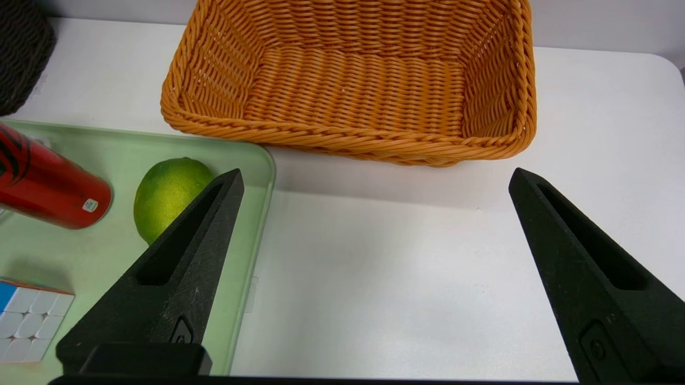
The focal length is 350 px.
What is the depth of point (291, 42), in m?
0.39
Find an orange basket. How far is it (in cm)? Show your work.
Position in the image: (348, 139)
Endpoints: (163, 83), (535, 83)
Apparent size = 535 - 163 = 372 px
Actual size: about 29.7 cm
Distance = focal length * actual size / apparent size = 350 * 29.7 / 372 = 27.9 cm
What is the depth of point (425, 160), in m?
0.32
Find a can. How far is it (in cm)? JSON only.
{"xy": [48, 187], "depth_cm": 27.4}
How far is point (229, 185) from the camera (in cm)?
10.5
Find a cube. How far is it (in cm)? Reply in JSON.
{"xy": [27, 315], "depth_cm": 26.7}
